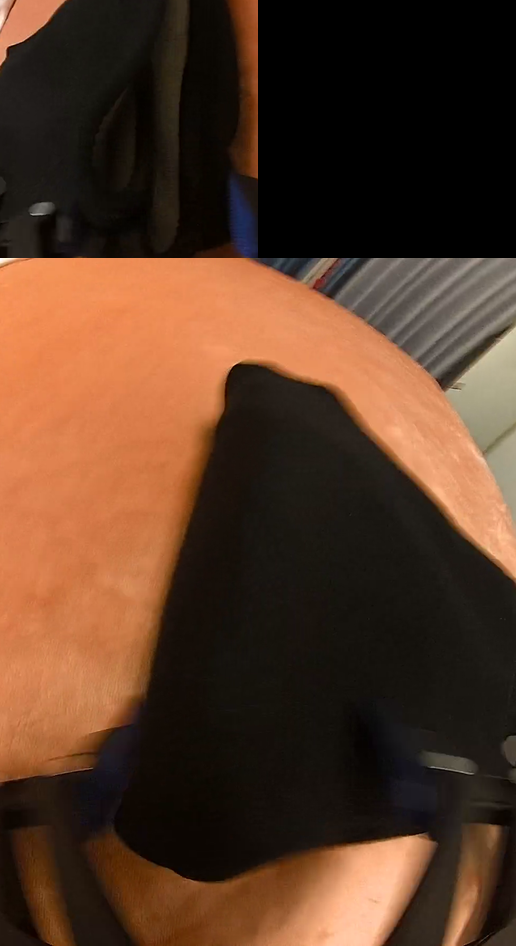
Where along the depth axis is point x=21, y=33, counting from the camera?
55cm, roughly.
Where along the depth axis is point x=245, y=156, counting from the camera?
11cm, roughly.
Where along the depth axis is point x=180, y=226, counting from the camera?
11cm, roughly.
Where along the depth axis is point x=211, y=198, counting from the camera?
11cm, roughly.
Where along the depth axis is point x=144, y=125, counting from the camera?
12cm, roughly.
